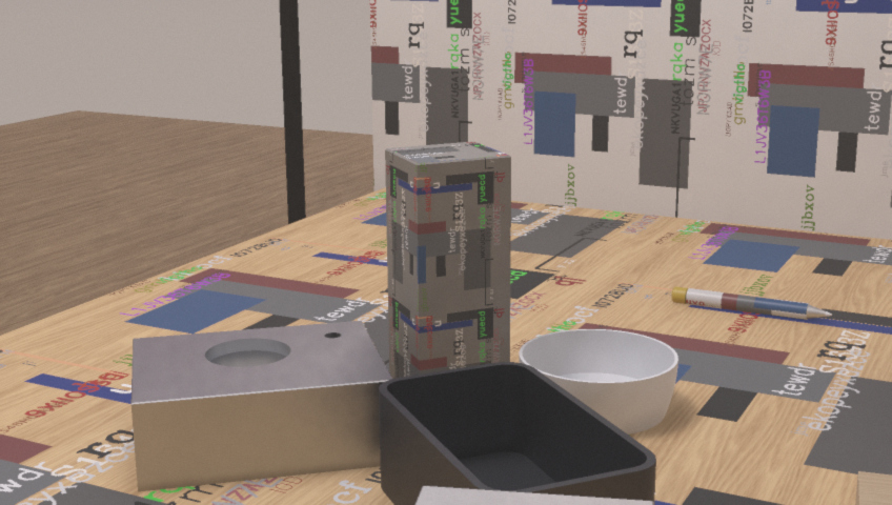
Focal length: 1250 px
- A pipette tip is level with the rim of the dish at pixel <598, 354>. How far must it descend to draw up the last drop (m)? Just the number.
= 0.02
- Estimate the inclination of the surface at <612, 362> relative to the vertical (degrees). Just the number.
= 12
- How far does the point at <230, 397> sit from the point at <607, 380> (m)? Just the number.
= 0.21
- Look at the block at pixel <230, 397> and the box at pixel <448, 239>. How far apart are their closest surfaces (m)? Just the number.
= 0.02
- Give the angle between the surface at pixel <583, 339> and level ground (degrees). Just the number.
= 87
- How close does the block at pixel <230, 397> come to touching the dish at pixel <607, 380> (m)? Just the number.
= 0.07
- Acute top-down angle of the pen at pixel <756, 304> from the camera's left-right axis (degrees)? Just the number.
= 27
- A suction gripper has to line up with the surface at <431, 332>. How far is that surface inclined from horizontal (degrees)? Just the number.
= 90
